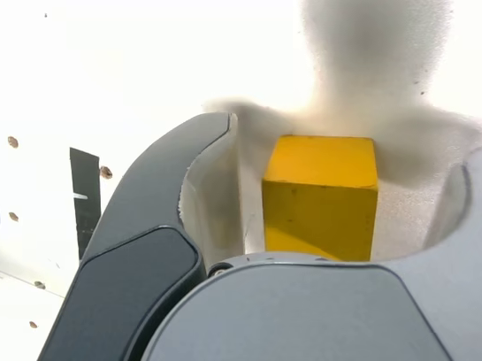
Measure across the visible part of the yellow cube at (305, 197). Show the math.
Physical span ~ 3.9 cm
Edges: (262, 196), (377, 200)
Span in pixels = sqrt((377 - 262)**2 + (200 - 196)**2) = 115 px
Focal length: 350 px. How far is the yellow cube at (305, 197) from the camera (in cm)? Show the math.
Depth = focal length * physical span / span in pixels = 350 * 3.9 / 115 = 11.9 cm
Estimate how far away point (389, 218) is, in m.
0.163
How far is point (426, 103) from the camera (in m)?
0.136
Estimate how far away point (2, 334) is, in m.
0.341
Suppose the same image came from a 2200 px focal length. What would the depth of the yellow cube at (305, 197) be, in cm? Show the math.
Depth = focal length * physical span / span in pixels = 2200 * 3.9 / 115 = 74.6 cm
